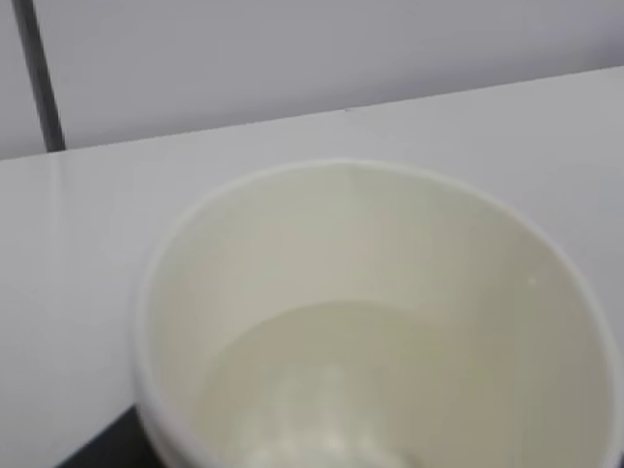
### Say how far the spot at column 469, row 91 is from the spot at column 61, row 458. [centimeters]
28.1

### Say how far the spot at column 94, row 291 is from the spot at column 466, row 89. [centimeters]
25.1

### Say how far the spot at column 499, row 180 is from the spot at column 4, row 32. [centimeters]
21.6

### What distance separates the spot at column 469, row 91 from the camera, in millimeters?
363

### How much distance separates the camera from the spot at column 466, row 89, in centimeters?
38.2

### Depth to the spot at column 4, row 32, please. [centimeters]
27.4

